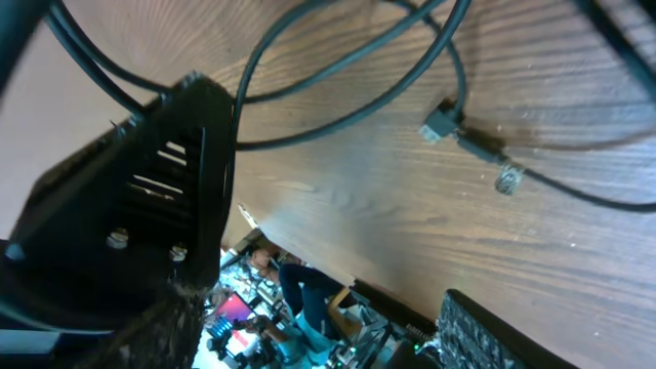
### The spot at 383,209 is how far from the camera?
12.2 in.

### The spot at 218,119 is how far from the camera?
4.9 in.

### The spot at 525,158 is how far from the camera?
6.6 in.

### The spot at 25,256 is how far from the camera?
3.8 in.

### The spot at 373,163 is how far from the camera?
10.7 in.

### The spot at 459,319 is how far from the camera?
3.3 in.

